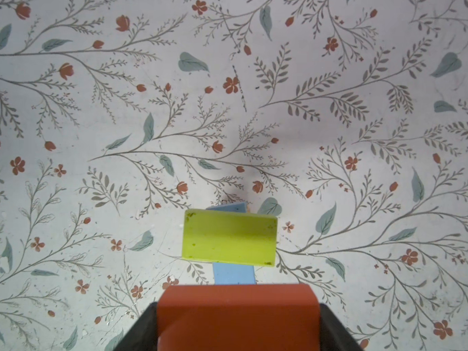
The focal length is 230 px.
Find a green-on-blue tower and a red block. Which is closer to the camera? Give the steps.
Green-on-blue tower: pixel (230, 239), depth ≈ 14.5 cm
Red block: pixel (238, 341), depth ≈ 8.1 cm
Comparison: 8.1 < 14.5
Answer: red block
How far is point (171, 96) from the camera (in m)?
0.23
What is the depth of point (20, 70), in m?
0.24
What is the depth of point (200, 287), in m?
0.09
